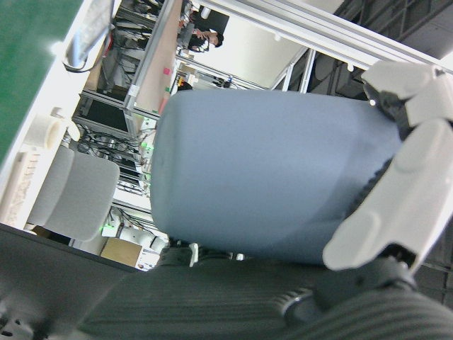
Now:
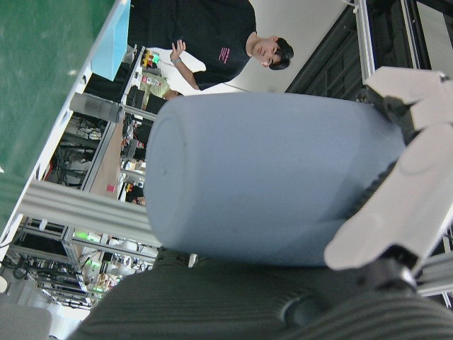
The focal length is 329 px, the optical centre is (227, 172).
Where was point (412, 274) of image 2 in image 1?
on the gripper
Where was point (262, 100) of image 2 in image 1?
moved
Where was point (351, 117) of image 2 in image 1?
moved
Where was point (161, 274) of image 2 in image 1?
on the gripper
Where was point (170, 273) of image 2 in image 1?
on the gripper
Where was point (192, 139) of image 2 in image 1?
moved
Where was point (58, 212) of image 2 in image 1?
out of view
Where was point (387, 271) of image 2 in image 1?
on the gripper
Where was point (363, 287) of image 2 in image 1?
on the gripper
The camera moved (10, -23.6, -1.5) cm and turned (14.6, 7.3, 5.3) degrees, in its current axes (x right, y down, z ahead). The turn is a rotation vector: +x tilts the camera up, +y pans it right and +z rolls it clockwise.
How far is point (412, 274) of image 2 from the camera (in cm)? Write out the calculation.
Match in image 1: it moves with the camera, so can't triangulate
Estimated depth ~ 8.5 cm
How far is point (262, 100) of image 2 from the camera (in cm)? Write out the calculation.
Match in image 1: it moved, so can't triangulate
Estimated depth ~ 11.5 cm
